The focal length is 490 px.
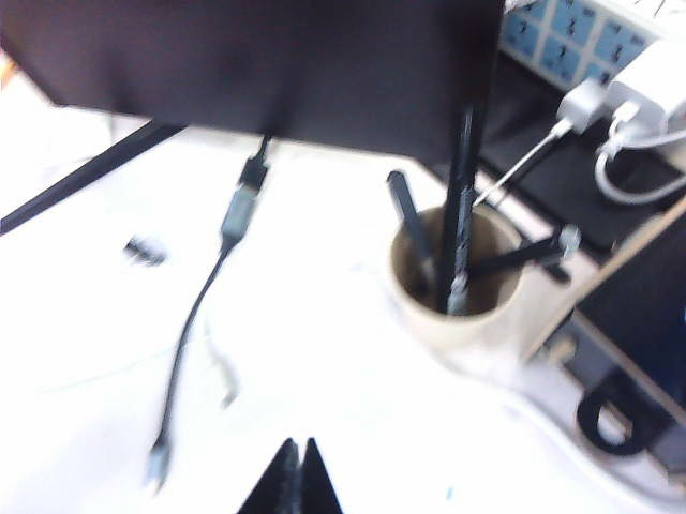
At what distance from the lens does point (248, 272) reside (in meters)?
0.385

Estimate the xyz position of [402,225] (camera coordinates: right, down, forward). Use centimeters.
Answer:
(3.1, -1.7, 28.3)

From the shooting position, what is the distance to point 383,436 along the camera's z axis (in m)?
0.321

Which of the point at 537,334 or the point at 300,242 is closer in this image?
the point at 537,334

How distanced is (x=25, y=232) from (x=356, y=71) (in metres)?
0.328

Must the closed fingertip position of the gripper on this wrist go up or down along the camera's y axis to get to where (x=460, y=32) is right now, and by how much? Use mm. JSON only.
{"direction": "up", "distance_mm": 150}

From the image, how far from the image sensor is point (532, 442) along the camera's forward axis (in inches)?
12.20

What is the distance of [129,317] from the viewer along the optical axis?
1.243 feet

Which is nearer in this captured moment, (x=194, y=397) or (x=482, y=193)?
(x=194, y=397)

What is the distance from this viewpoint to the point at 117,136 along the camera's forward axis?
458 mm

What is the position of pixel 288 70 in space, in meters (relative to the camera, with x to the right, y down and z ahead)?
(-0.038, -0.117, 0.308)

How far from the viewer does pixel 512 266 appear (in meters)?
0.258

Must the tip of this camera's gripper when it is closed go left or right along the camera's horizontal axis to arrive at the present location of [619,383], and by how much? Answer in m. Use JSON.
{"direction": "right", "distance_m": 0.140}

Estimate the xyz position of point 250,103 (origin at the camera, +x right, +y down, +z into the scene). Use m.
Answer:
(-0.071, -0.109, 0.350)

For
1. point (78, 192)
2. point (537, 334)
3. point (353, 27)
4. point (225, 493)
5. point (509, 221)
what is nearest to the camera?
point (353, 27)

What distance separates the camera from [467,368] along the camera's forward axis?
1.098 feet

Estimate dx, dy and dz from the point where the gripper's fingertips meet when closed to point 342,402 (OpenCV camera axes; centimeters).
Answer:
(0.4, 6.3, 23.7)

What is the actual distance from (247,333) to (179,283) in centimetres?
7.3

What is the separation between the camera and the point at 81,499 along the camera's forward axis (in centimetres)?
32.3

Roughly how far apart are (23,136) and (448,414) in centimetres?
46.7

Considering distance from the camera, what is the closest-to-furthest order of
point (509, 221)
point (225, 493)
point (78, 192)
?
point (225, 493), point (509, 221), point (78, 192)

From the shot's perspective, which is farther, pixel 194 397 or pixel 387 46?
pixel 194 397

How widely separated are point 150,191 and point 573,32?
373mm

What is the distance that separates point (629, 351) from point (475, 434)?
0.127 m

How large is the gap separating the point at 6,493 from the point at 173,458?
0.119 metres

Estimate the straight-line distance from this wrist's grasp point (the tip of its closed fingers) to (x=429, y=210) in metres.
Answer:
0.206

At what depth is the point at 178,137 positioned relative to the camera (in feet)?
1.496
